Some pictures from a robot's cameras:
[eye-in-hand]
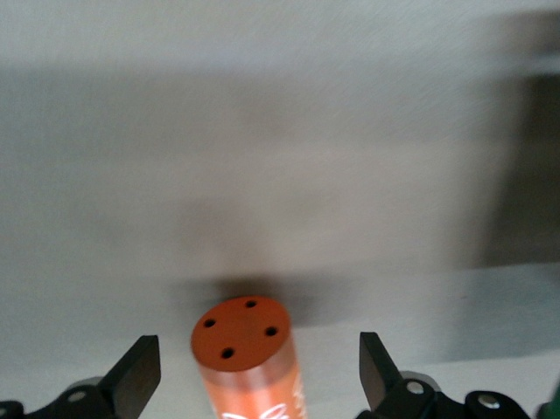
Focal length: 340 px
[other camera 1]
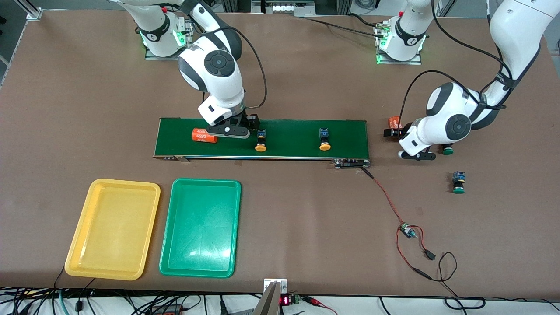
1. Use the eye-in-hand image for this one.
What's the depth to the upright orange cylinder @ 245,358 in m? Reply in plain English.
Measured from the camera, the upright orange cylinder @ 245,358 is 0.140 meters away.
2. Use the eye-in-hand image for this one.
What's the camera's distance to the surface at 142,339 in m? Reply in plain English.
From where the picture was taken, the surface at 142,339 is about 0.144 meters away.
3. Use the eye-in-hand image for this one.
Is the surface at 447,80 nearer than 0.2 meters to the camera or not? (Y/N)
Y
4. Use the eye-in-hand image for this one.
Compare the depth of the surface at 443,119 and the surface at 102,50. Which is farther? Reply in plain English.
Out of the surface at 443,119 and the surface at 102,50, the one further from the camera is the surface at 443,119.
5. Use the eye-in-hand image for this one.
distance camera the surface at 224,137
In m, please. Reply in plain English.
The range from the camera to the surface at 224,137 is 0.134 meters.
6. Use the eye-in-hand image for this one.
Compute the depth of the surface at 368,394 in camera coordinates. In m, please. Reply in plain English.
The camera's distance to the surface at 368,394 comes out to 0.137 meters.
